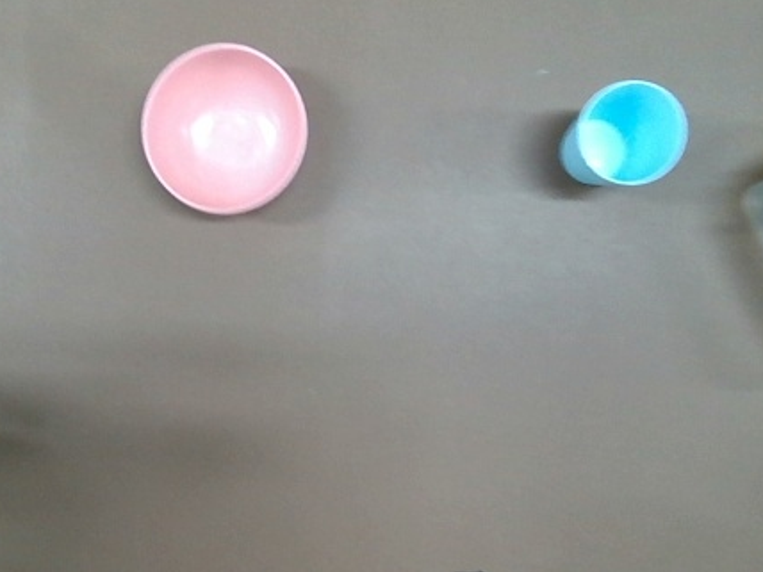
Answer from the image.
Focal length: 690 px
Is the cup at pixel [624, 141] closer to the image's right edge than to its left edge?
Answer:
Yes.
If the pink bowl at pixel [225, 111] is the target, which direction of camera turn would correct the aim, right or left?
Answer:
Left.
